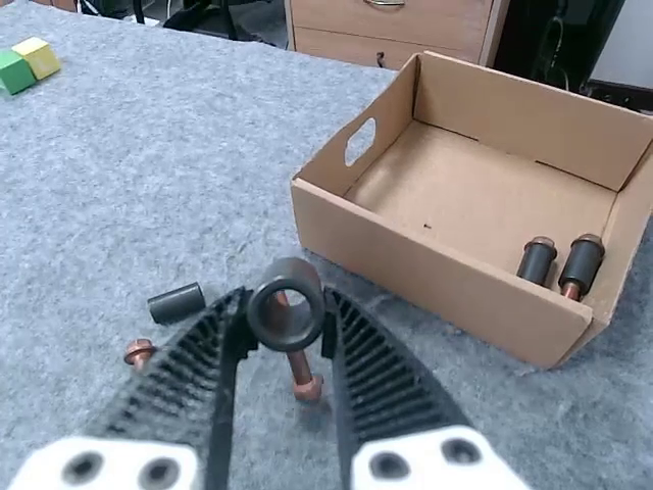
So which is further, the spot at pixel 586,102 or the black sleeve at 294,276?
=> That's the spot at pixel 586,102.
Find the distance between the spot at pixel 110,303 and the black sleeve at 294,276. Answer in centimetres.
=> Around 25.5 centimetres.
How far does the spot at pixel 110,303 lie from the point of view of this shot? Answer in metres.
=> Roughly 0.332 metres.
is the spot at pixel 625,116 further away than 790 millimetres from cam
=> nope
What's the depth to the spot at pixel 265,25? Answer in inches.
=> Approximately 73.8 inches.
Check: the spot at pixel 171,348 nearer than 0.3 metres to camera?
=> yep
